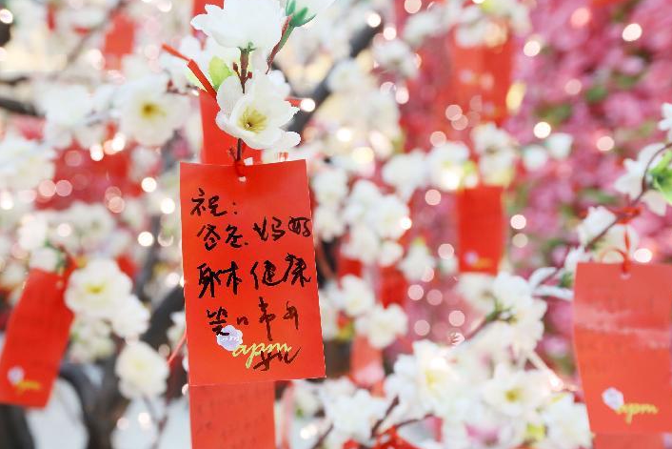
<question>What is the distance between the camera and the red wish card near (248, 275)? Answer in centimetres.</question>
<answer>Approximately 29.6cm</answer>
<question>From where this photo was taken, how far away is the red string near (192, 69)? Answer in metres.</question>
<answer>Approximately 0.277m</answer>
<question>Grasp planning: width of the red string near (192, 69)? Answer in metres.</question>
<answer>Approximately 0.004m</answer>
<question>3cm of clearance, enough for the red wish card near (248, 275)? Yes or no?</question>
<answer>No</answer>
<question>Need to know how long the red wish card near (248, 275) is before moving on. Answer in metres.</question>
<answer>Approximately 0.103m</answer>
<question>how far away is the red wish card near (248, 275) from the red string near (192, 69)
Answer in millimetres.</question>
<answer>Approximately 99mm</answer>
